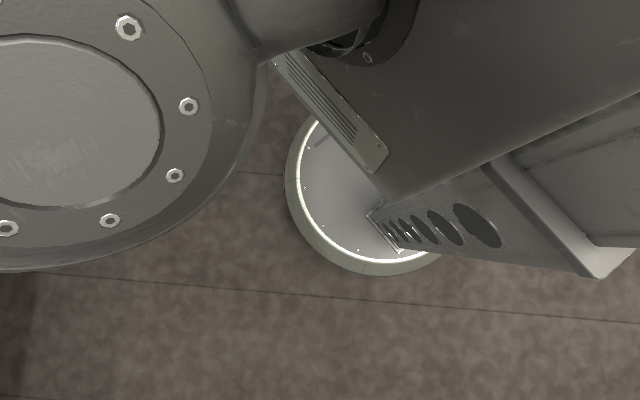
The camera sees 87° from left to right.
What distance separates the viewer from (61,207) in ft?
0.24

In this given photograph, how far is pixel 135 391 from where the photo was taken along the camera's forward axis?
1.09 metres

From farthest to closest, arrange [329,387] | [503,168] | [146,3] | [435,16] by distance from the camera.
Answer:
[329,387]
[503,168]
[435,16]
[146,3]

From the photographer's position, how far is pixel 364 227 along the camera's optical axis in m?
0.89

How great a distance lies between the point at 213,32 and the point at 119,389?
137.1 centimetres

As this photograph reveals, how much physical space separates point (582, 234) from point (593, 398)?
1243mm

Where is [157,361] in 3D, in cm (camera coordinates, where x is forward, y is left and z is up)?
(110.4, 53.6, -53.2)

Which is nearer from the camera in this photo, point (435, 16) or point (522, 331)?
point (435, 16)

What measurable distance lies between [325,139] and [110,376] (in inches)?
41.01

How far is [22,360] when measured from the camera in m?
1.11

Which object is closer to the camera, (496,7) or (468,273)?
(496,7)

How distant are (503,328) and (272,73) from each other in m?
1.18

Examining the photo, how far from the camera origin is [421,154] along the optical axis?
0.493ft

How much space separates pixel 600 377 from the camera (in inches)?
42.60

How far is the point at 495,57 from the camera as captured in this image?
7.8 cm

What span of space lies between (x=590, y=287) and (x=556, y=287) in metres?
0.11

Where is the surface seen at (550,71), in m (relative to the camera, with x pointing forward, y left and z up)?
(0.069, -0.047, 0.026)

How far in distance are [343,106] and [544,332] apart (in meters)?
1.26

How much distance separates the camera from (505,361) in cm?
109.1

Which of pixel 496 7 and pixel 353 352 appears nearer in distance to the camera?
pixel 496 7

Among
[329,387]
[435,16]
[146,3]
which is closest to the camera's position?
[146,3]

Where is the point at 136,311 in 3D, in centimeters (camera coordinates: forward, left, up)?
(112.3, 61.5, -37.4)

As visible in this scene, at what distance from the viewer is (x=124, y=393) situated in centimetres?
109.4
